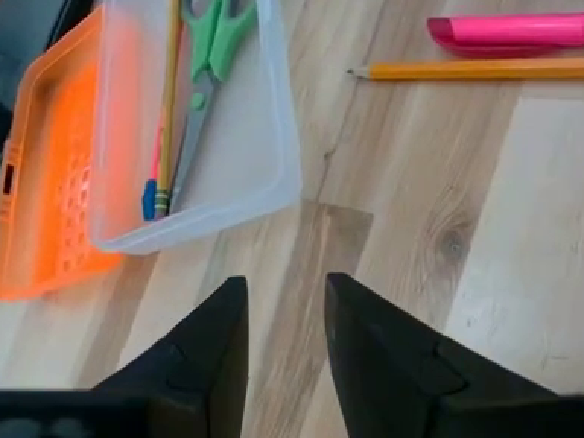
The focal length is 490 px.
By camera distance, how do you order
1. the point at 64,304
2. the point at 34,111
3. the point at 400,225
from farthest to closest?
the point at 34,111 → the point at 64,304 → the point at 400,225

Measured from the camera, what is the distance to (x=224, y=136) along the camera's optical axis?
0.954 ft

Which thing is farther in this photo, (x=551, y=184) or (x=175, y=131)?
(x=175, y=131)

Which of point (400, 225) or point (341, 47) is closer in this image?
point (400, 225)

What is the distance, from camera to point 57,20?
1.463ft

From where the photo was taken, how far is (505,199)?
7.68 inches

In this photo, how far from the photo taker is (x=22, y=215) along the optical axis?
377 mm

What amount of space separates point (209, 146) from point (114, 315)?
0.124 metres

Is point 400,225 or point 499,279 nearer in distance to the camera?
point 499,279

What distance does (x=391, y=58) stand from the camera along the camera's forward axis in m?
0.243

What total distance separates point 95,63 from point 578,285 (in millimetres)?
376

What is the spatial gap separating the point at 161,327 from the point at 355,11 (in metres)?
0.205

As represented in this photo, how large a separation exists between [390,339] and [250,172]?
0.674 ft

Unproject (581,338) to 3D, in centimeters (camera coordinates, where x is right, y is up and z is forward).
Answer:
(9.4, -3.9, 17.0)

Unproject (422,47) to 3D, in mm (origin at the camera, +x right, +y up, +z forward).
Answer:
(60, 80, 235)

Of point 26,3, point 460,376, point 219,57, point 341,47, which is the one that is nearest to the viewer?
point 460,376

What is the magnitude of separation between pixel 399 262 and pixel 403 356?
14.4 centimetres

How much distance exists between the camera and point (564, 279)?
177mm

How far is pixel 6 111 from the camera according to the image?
2534 millimetres

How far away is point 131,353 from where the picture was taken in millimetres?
288

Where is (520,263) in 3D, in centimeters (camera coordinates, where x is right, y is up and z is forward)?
(8.2, -1.6, 18.6)

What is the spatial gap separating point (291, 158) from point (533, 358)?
12.6cm

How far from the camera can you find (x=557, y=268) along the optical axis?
17.9cm
